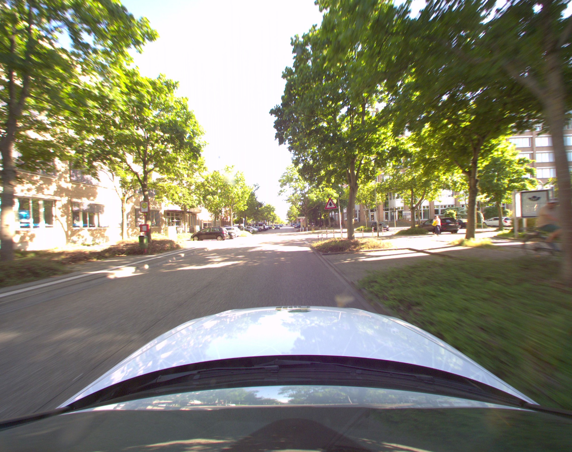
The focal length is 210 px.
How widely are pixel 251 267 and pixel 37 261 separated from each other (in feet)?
22.3

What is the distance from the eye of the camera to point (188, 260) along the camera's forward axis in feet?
35.0

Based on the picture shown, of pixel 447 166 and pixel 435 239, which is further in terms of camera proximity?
pixel 435 239

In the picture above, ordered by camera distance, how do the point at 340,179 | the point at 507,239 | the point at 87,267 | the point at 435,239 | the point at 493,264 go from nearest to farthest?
the point at 493,264
the point at 87,267
the point at 507,239
the point at 435,239
the point at 340,179

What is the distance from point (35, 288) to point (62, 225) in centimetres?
1711

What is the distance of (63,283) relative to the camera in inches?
237

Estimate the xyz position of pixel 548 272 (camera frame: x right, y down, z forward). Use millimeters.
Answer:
(4255, 767, 3517)

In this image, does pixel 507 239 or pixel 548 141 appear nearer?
pixel 548 141

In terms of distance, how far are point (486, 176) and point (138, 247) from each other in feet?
98.7

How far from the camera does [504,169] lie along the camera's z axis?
63.4ft

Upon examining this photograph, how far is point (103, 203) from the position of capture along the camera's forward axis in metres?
21.3

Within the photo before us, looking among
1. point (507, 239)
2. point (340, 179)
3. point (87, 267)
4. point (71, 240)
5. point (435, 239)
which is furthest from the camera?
point (71, 240)

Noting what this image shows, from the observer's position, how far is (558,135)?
3.25 meters

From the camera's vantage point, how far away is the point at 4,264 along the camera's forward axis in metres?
6.13

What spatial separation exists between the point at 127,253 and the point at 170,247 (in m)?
2.51

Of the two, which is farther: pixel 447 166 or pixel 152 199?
pixel 152 199

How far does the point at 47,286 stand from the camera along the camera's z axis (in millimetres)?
5771

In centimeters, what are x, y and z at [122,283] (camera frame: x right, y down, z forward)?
(-504, 174, 643)

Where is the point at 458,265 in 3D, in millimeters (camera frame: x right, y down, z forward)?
(3339, 794, 4255)

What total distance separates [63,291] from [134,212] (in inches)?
944

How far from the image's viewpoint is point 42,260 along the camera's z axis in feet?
23.7

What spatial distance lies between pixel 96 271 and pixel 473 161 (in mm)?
15961

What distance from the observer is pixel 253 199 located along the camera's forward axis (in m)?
39.9
